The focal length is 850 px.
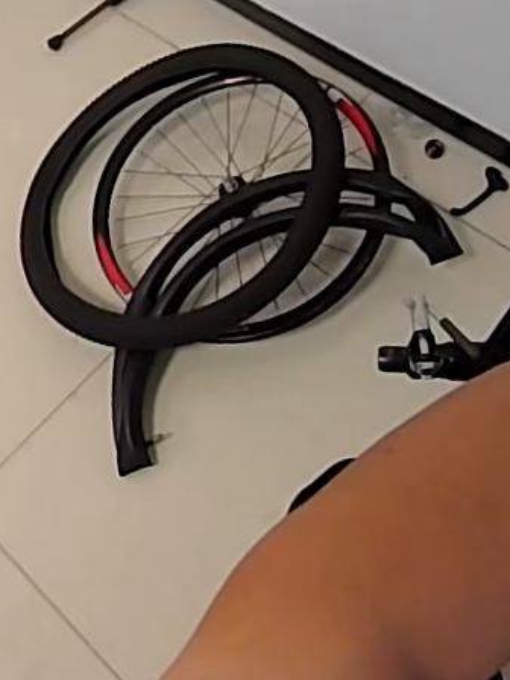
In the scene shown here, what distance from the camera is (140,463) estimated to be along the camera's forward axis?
1.195 m

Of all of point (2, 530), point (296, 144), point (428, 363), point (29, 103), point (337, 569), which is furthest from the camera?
point (29, 103)

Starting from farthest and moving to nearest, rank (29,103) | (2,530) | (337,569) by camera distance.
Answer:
1. (29,103)
2. (2,530)
3. (337,569)

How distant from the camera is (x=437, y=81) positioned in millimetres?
1319

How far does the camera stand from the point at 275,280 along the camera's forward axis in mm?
1164

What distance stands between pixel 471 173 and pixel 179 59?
19.80 inches

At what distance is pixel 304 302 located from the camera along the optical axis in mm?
1222

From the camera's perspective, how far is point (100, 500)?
118.3cm

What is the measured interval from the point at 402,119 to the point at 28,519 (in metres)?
0.851

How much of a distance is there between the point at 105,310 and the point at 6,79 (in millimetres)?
606

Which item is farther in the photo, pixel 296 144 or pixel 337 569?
pixel 296 144

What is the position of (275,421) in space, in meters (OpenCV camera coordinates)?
(0.029, 0.114, 1.221)

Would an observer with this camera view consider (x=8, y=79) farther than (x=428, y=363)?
Yes

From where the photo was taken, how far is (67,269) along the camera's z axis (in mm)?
1312

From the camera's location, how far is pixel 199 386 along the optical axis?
3.988ft

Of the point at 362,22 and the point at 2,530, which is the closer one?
the point at 2,530

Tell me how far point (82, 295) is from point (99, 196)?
7.08 inches

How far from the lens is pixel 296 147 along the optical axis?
4.300 ft

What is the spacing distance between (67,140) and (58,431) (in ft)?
1.648

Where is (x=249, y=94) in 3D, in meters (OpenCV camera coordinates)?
(-0.009, -0.399, 1.360)

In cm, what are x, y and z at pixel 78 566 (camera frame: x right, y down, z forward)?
(-23.6, 30.0, 115.4)

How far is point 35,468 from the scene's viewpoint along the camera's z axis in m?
1.214

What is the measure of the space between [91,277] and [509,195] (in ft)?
2.141
